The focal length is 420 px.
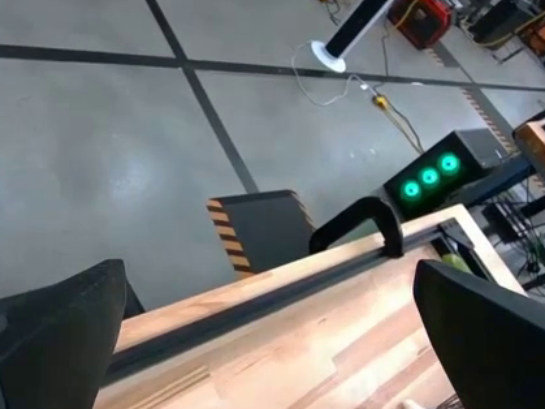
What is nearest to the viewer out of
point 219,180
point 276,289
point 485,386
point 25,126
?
point 485,386

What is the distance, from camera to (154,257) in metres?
1.38

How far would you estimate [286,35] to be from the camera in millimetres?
2813

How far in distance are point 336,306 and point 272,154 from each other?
5.163 ft

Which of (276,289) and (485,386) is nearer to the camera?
(485,386)

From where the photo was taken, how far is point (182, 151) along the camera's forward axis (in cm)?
170.9

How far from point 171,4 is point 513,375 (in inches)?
99.27

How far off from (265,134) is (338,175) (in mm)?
455

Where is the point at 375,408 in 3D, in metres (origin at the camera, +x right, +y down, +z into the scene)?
(0.109, 0.219, 0.460)

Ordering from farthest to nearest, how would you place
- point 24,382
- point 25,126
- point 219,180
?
point 219,180 > point 25,126 > point 24,382

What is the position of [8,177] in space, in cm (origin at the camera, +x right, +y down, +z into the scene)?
(-81.6, -8.3, 123.1)

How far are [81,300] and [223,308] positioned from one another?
0.34 metres

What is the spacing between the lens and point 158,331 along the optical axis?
35.7cm

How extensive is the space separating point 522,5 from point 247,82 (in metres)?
4.41

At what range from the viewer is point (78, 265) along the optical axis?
4.001ft

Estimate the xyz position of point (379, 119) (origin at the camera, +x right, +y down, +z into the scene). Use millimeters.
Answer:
(700, -566, 2873)

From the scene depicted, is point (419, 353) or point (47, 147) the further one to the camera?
point (47, 147)

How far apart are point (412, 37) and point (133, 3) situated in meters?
2.84

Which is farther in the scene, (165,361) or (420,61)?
(420,61)

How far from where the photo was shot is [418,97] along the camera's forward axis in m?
3.44

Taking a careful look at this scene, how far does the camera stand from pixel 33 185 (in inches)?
49.71

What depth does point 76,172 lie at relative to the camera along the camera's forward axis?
137.7cm

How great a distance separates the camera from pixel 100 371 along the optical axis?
8.9cm
